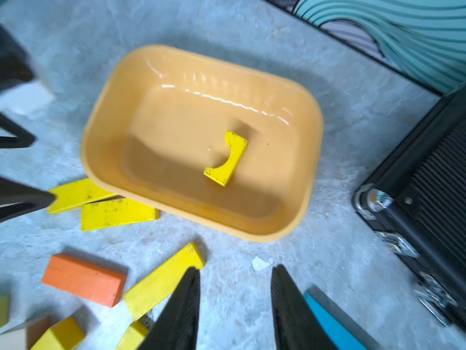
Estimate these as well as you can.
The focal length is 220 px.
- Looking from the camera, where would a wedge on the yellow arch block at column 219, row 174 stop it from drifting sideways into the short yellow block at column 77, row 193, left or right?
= left
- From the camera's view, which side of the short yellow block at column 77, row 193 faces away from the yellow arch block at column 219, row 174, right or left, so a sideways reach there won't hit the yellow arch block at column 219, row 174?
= left
